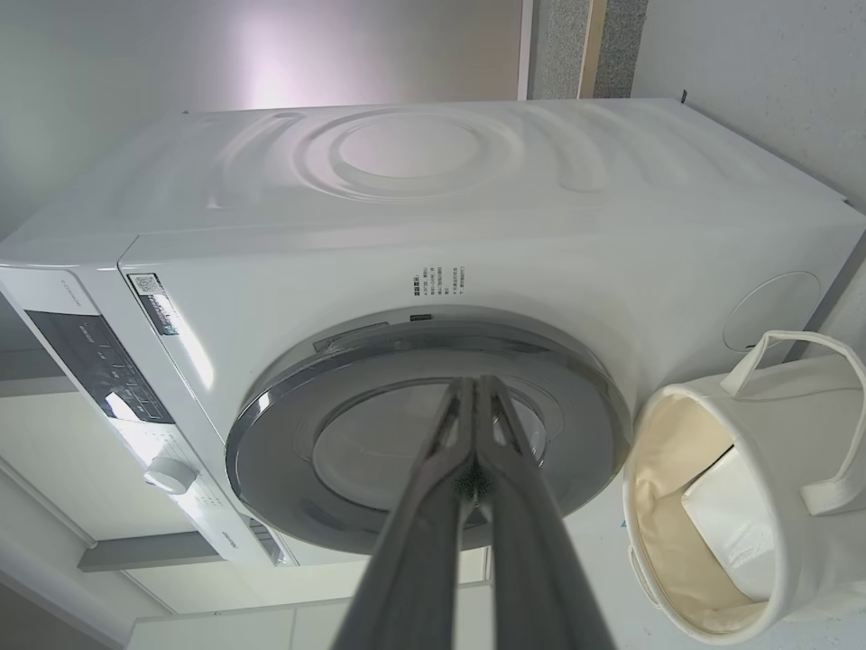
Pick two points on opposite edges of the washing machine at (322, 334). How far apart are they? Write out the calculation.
Real size ≈ 80.0 cm
Edges: (47, 348), (812, 311)
Apparent size = √((812 - 47)² + (348 - 311)²) = 766 px
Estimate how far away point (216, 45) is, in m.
1.020
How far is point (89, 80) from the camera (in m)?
1.019
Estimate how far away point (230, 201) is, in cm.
43.8
